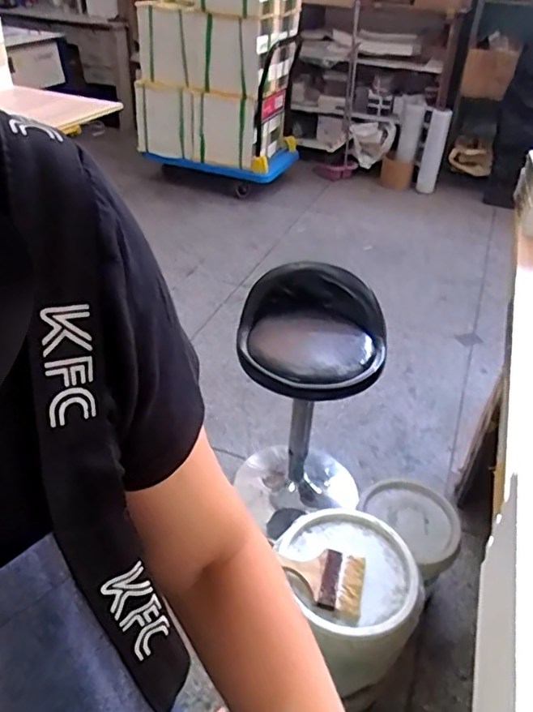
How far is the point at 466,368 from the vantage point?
214.8cm

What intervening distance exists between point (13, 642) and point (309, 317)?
1.21 m

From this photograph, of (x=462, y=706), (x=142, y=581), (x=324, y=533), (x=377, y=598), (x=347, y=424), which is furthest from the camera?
(x=347, y=424)

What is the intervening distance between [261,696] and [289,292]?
113.1 cm

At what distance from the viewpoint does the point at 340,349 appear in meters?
1.28

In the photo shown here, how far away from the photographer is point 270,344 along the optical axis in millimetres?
1332

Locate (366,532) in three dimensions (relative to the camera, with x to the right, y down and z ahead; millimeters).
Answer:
(184, 325, 1035)

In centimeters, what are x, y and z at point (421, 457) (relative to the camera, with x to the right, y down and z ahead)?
(49.6, 32.5, 179.8)

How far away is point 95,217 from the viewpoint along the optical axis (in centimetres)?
21.8

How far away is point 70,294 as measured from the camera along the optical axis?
210 mm

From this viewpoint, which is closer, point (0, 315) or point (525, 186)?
point (0, 315)

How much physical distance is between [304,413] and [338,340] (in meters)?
0.28

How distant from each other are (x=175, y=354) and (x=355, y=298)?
1143mm

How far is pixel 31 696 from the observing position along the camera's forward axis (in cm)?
20.2

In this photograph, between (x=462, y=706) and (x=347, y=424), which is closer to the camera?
(x=462, y=706)

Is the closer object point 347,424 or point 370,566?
point 370,566

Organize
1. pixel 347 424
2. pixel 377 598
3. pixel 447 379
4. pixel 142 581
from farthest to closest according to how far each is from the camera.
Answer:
pixel 447 379 > pixel 347 424 > pixel 377 598 > pixel 142 581

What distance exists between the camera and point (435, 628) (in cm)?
136.6

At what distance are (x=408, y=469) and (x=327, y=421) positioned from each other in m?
0.31

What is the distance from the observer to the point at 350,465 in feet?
5.82

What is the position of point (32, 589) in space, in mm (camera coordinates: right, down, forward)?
(-83, 83, 200)

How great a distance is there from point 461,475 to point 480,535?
0.23m

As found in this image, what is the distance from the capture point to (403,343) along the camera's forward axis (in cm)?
234.0
